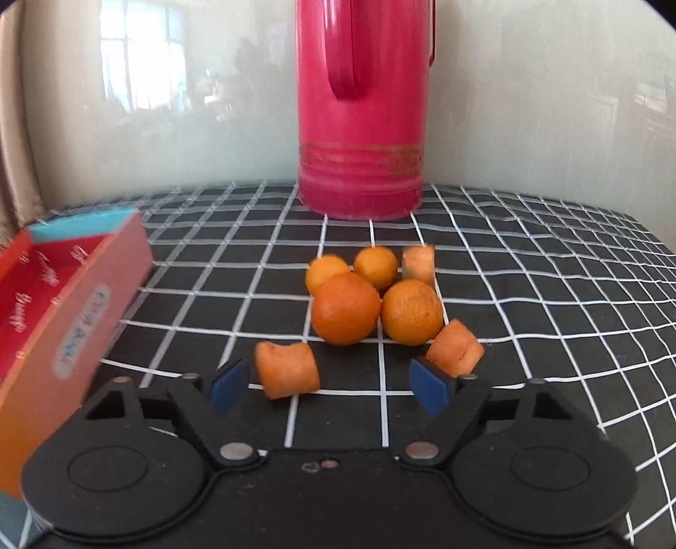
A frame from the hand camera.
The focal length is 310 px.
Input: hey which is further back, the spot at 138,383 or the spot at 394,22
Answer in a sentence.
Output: Between the spot at 138,383 and the spot at 394,22, the more distant from the lens is the spot at 394,22.
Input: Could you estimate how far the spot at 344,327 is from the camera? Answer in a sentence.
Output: Measured from the camera, the spot at 344,327 is 6.4 inches away.
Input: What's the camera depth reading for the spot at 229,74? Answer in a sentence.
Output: The spot at 229,74 sits 13.6 inches from the camera.
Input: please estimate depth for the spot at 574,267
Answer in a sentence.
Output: In this image, the depth of the spot at 574,267 is roughly 9.6 inches.
